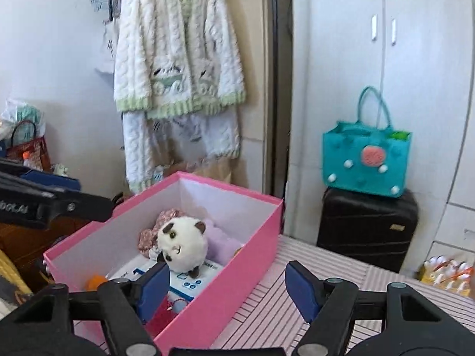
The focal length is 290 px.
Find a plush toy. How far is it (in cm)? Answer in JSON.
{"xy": [183, 244], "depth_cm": 37.2}
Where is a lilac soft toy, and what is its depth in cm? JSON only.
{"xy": [222, 246], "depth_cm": 45.3}
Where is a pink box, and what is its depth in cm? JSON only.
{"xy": [250, 216], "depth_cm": 47.0}
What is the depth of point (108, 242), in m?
0.411
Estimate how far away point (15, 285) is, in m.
0.804
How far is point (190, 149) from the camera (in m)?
1.651
